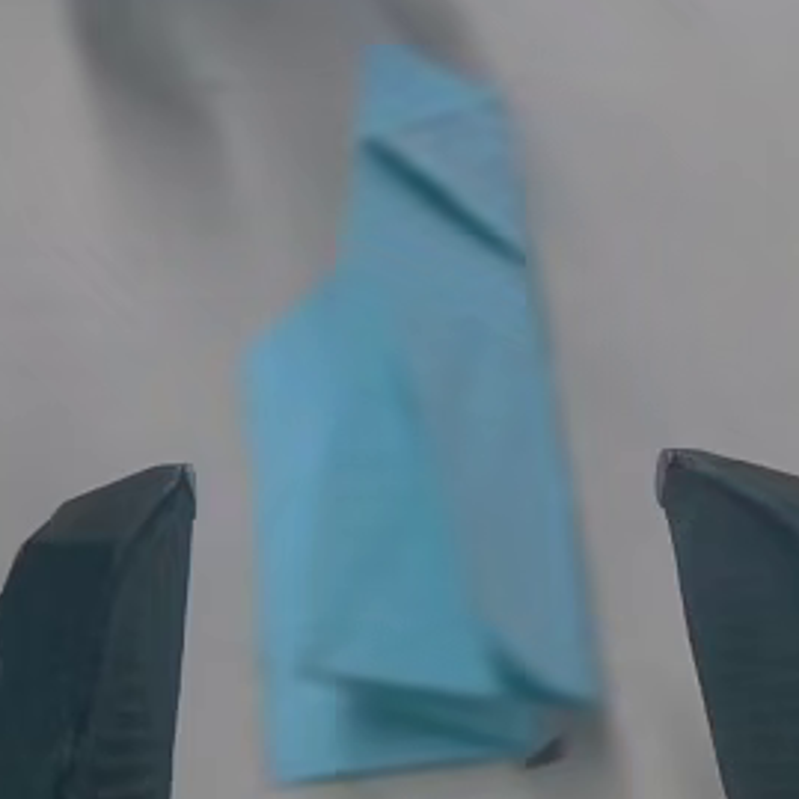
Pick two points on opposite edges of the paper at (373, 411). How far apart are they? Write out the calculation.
True span ≈ 4.7 cm
Endpoints: (250, 424), (552, 393)
Span in the image = √((552 - 250)² + (424 - 393)²) = 304 px
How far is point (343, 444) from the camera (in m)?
0.173
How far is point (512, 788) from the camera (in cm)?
14.3
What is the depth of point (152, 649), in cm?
8.1
